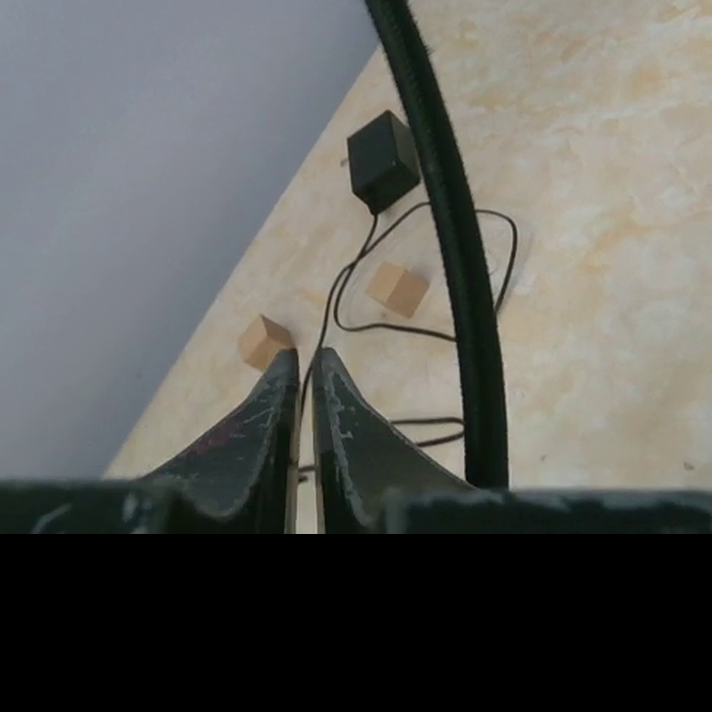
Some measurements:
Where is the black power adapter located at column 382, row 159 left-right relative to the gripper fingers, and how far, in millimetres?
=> 48 millimetres right
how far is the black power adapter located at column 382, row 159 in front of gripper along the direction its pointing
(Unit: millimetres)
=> 292 millimetres
